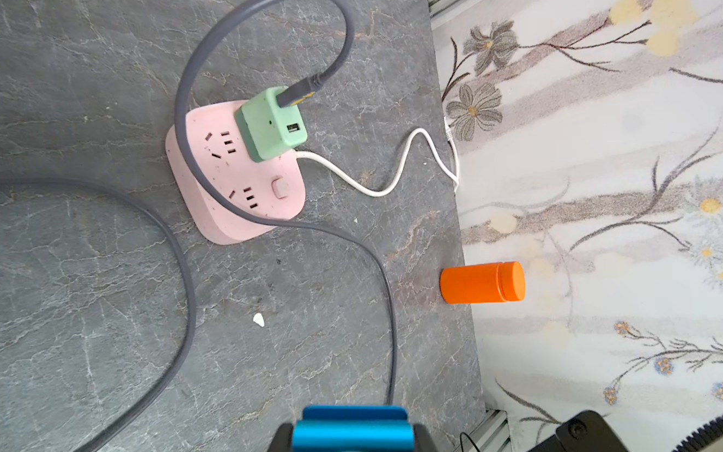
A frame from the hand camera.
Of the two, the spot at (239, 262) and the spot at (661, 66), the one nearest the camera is the spot at (239, 262).
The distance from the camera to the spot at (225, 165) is twenty-seven centimetres.
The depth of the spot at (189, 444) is twenty-five centimetres.
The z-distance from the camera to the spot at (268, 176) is thirty centimetres.
